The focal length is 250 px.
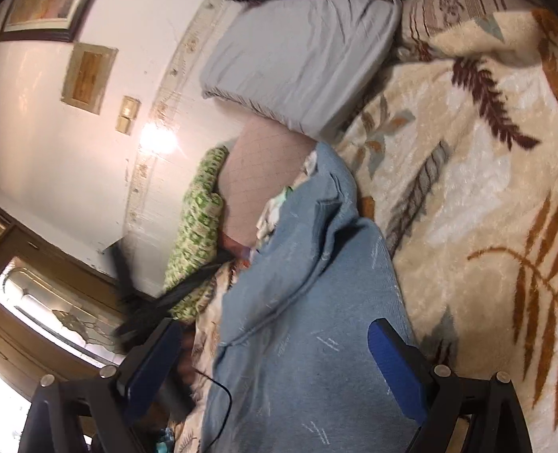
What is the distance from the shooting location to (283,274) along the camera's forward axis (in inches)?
17.56

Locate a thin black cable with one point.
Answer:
(230, 399)

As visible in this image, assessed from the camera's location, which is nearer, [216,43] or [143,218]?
[216,43]

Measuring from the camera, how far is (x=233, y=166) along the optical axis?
0.731 m

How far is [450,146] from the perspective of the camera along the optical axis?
201 millimetres

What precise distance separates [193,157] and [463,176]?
1.001 metres

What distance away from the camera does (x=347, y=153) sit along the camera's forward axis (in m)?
0.438

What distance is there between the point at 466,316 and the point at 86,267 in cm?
183.3

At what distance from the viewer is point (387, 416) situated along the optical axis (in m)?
0.130

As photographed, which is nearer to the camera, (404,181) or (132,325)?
(132,325)

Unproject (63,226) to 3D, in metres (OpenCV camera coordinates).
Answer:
(-1.467, -0.043, 1.190)

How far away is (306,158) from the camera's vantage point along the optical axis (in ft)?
2.015

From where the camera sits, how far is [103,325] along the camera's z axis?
110.5 centimetres

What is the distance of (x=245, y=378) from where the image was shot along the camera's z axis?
35.5 cm

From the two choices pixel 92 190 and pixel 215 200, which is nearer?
pixel 215 200

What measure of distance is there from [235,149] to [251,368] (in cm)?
62.6

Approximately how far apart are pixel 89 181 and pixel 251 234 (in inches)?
40.16

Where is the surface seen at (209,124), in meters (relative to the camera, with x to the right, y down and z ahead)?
(-0.276, -0.414, 0.899)
